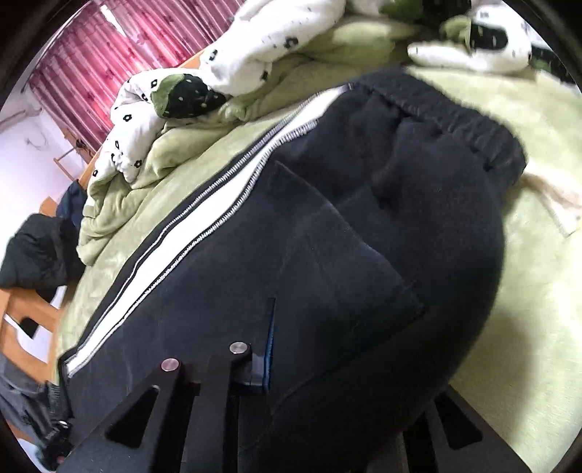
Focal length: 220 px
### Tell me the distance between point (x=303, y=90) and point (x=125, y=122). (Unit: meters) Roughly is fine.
0.43

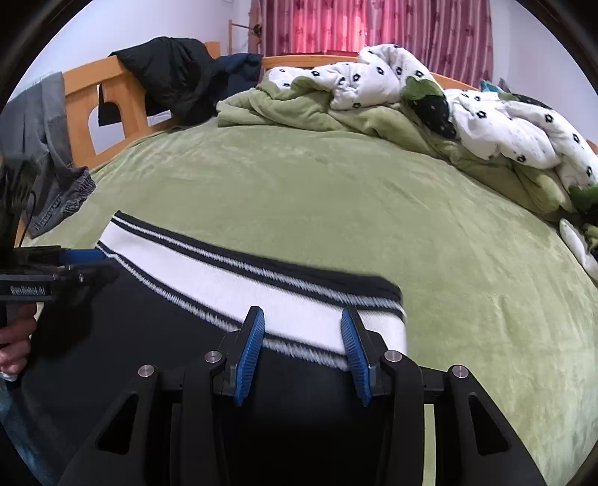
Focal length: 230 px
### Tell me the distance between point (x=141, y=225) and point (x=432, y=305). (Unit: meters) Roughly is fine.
0.30

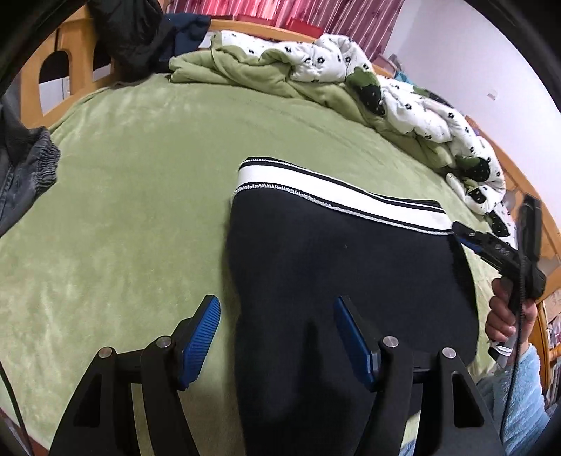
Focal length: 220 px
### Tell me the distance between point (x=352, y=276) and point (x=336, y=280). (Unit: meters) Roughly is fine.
0.02

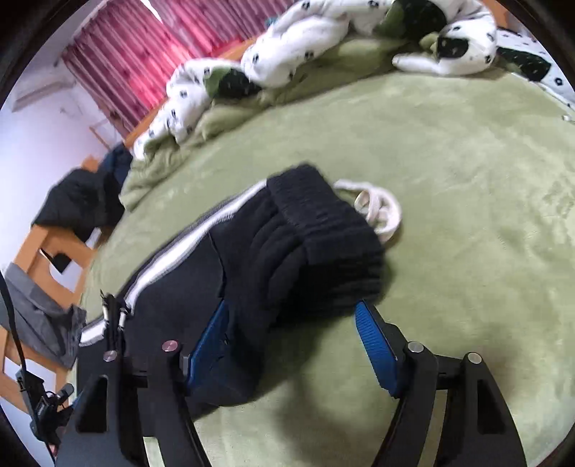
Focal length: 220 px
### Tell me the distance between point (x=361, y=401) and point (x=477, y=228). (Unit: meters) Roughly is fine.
0.16

